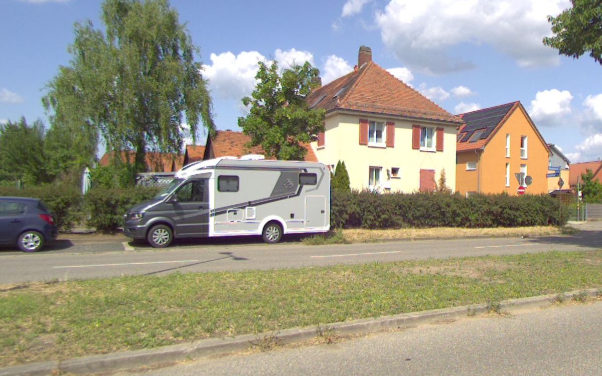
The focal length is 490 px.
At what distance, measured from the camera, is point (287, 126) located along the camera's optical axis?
20549mm

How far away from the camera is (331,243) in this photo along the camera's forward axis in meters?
15.7

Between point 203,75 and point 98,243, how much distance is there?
671 inches

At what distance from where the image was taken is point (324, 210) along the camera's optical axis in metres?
18.3

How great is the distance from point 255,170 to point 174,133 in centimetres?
1534

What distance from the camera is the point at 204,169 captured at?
16.6 m

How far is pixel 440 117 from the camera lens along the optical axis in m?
31.2

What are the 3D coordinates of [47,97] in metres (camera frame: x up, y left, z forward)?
(5.19, 14.91, 31.72)

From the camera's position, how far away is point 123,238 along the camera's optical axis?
16924mm

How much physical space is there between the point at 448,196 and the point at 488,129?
26938mm

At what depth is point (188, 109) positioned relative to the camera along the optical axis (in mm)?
30283

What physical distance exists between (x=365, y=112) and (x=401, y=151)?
338 centimetres

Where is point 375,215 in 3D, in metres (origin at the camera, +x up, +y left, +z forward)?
(-1.16, -3.33, 21.54)

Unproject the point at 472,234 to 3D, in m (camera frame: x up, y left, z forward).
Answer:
(-1.89, -7.27, 20.19)

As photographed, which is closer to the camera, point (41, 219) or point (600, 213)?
point (41, 219)

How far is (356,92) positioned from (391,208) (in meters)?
10.6

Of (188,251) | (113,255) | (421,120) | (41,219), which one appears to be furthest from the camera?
(421,120)

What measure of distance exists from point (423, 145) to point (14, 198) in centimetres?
2270

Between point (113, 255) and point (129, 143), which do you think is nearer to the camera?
point (113, 255)

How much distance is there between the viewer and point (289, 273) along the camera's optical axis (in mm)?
7808

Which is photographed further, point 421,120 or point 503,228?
point 421,120

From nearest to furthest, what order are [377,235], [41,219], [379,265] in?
1. [379,265]
2. [41,219]
3. [377,235]

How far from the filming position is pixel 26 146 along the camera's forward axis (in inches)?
1761
